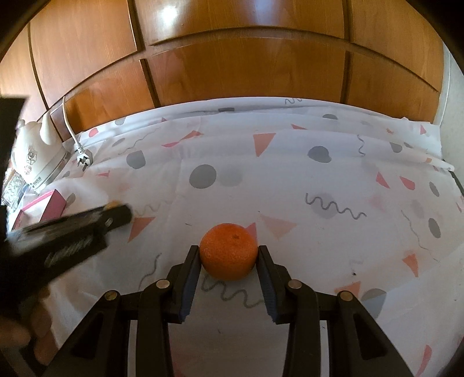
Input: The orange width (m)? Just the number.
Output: 0.035
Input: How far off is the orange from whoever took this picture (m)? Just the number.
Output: 0.100
